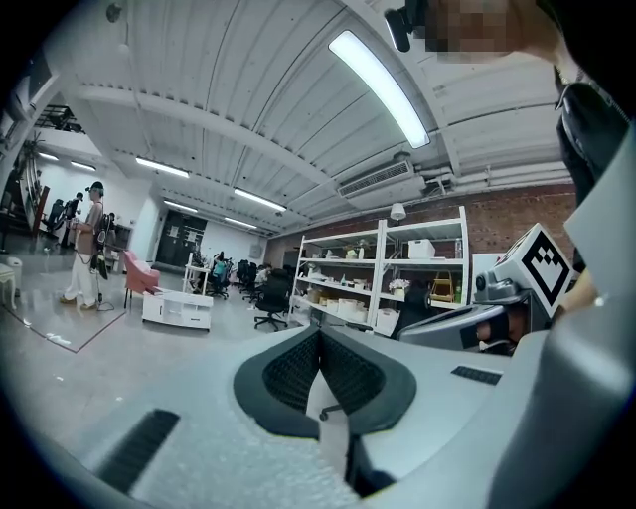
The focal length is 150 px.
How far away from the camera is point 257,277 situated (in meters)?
4.313

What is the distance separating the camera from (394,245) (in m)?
2.367

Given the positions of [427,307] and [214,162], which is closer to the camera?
[427,307]

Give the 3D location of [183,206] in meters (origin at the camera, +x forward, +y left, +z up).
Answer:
(3.764, 4.361, 1.467)

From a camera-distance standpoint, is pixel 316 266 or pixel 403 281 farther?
pixel 316 266

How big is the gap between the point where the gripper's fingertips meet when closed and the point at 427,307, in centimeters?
113.8

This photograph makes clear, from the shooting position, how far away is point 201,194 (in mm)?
3870

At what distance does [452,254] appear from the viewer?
1636mm

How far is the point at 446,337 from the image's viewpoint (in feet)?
0.321

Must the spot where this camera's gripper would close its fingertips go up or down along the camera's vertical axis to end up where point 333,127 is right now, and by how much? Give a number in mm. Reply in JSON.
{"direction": "up", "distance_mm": 1601}

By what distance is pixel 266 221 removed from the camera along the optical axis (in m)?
5.682

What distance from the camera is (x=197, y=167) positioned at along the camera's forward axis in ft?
8.216

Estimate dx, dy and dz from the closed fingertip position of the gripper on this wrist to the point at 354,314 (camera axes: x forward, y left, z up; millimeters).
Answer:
(1818, -472, -803)

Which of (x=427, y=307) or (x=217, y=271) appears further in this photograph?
(x=217, y=271)

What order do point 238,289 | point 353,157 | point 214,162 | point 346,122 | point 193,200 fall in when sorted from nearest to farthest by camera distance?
point 346,122
point 353,157
point 214,162
point 193,200
point 238,289

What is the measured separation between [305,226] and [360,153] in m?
3.096

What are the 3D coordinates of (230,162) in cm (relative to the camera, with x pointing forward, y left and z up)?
(240.4, 171.1, 172.2)

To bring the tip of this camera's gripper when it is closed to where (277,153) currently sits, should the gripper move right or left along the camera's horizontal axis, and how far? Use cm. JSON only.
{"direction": "left", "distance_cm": 61.6}

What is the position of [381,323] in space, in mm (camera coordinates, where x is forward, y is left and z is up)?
(1644, -751, -870)

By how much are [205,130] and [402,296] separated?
359.0 cm

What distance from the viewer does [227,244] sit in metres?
5.255

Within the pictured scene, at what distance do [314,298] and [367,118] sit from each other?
2.841 metres

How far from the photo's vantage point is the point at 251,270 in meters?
4.479

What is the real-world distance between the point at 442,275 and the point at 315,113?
2553 mm

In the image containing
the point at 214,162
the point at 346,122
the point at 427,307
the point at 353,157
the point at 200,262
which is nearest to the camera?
the point at 427,307

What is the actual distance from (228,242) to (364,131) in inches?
222.21

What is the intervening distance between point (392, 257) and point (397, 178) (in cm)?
119.3
